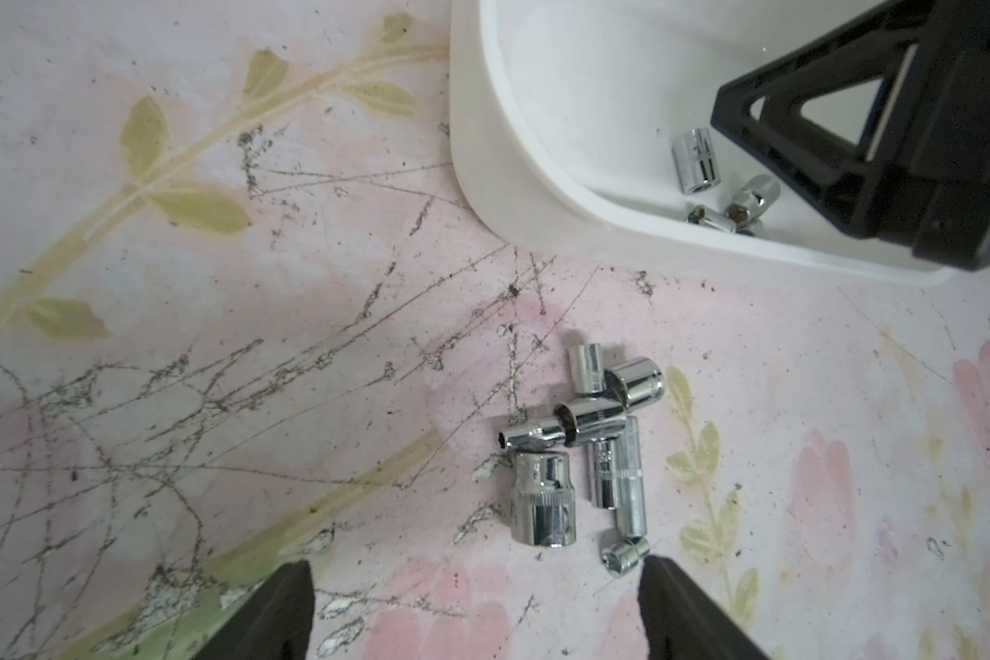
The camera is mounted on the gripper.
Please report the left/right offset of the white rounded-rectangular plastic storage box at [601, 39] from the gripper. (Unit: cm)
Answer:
right 6.0
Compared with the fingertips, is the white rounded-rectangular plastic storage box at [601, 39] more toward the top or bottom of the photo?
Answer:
top
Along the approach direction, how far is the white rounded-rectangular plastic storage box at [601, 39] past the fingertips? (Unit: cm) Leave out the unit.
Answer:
19.0
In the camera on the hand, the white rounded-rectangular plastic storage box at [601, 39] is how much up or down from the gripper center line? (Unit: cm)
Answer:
up 11.0
